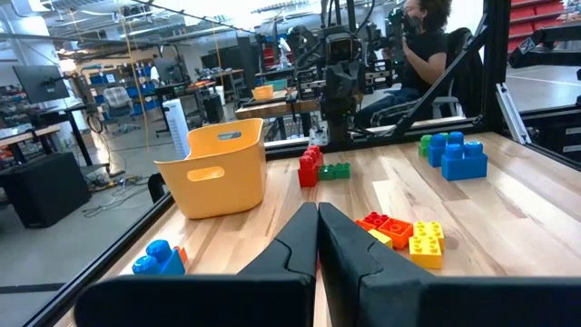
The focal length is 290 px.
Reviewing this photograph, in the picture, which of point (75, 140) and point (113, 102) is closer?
point (75, 140)

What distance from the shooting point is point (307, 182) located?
588 mm

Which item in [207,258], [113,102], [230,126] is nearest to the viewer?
[207,258]

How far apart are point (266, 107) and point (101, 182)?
2.78 metres

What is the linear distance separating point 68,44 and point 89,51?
0.835 ft

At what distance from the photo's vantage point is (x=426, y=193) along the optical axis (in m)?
0.48

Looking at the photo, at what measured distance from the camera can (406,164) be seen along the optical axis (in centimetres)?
60.9

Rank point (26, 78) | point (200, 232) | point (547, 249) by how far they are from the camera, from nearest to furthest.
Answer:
point (547, 249) → point (200, 232) → point (26, 78)

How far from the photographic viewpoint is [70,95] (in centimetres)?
358.2

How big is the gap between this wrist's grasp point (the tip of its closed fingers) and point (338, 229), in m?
0.03

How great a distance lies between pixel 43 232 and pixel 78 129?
142.6 centimetres

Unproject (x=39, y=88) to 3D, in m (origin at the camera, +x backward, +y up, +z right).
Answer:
(-3.199, 0.852, -2.784)

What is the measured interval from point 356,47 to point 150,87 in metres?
4.54

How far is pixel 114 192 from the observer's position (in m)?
3.33

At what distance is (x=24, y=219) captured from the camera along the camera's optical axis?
265.6 cm

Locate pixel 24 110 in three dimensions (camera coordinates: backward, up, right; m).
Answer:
(-3.062, 0.586, -2.826)

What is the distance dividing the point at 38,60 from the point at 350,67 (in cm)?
506.6

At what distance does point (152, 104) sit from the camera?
4554mm

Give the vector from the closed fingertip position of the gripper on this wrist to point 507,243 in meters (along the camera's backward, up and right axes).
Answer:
(-0.232, -0.072, 0.242)

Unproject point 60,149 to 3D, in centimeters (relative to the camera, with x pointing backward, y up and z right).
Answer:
(-335.1, 19.2, -267.5)

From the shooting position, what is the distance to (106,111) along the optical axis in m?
4.13

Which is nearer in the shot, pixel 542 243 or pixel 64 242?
pixel 542 243

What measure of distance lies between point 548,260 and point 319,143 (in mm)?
533

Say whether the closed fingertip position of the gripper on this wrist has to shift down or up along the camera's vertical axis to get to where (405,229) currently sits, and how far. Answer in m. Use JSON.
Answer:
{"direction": "down", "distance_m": 0.060}

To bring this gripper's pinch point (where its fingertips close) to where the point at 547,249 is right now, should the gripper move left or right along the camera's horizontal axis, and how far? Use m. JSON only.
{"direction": "right", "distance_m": 0.273}

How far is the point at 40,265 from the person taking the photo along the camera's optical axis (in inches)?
82.80

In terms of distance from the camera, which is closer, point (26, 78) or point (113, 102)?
point (26, 78)
